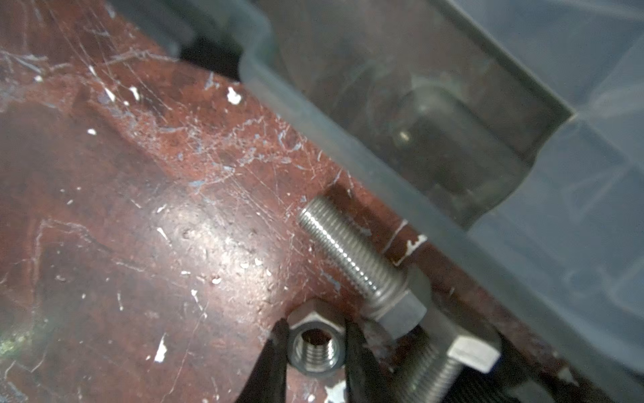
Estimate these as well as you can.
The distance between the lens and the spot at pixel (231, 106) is 92 mm.
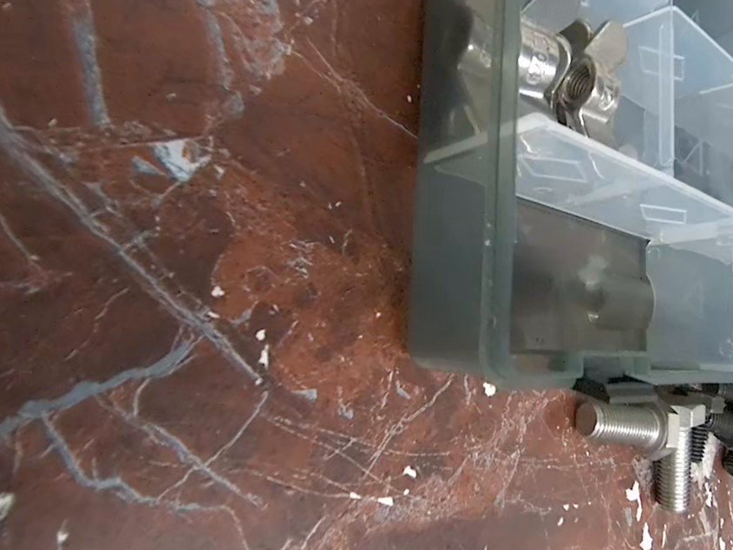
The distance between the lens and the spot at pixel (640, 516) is 258 mm.
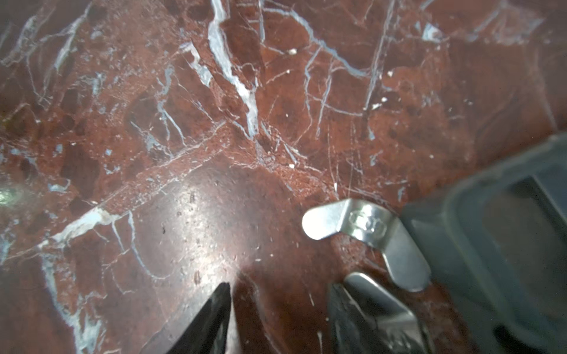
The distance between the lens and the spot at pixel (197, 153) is 120 mm.
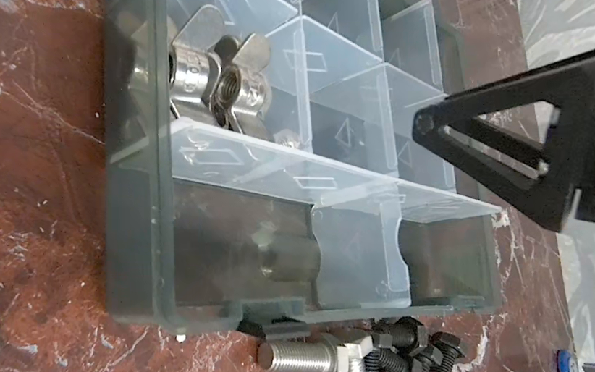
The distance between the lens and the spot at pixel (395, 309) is 269 mm.
